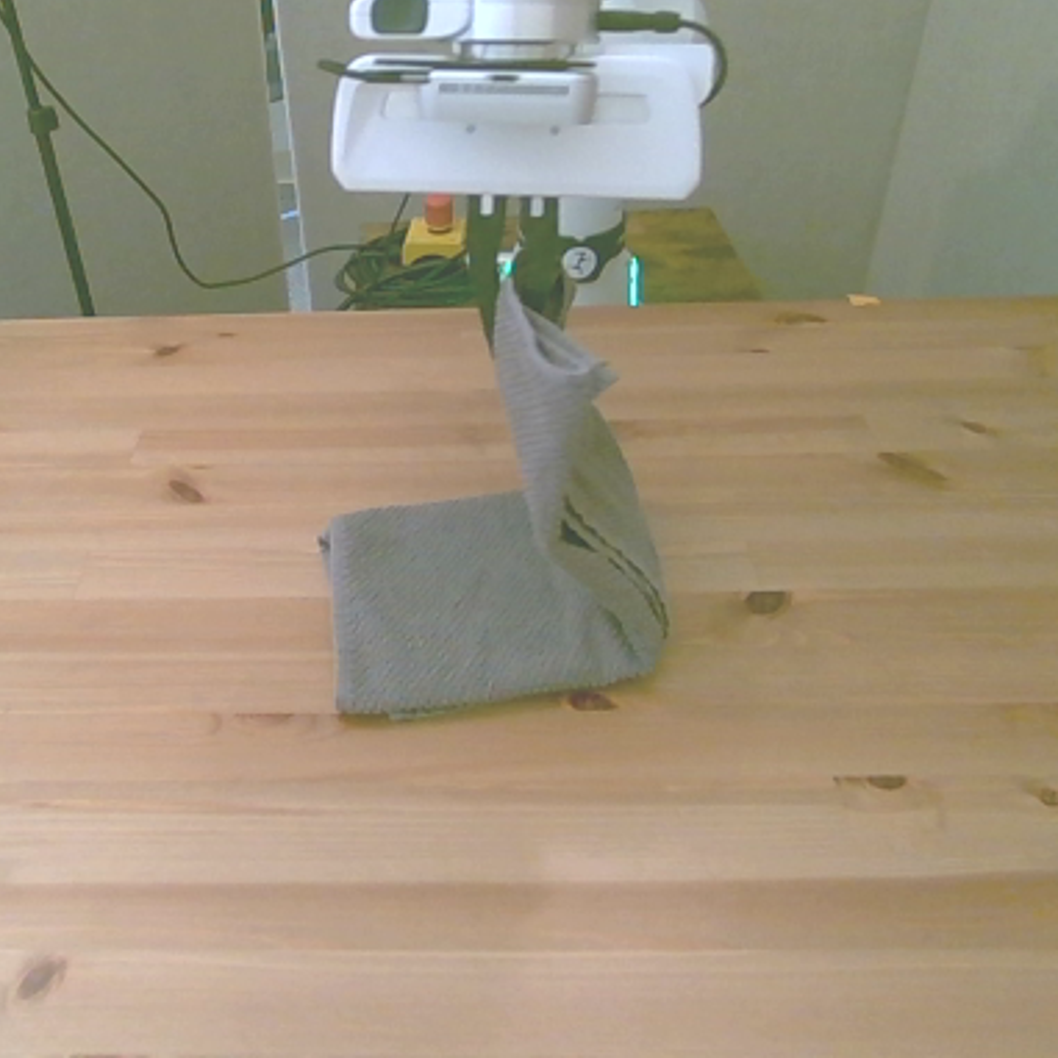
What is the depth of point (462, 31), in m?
0.54
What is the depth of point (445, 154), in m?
0.58
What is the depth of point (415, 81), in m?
0.58
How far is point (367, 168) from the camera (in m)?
0.59
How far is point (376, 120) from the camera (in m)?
0.58
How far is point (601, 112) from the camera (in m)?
0.57
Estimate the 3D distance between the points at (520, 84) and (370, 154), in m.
0.09
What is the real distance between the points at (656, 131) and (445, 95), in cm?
11.3
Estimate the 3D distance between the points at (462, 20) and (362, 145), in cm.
8.8
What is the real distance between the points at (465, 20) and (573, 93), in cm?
7.0
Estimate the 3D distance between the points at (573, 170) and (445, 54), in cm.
9.1
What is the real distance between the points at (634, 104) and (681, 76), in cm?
2.7
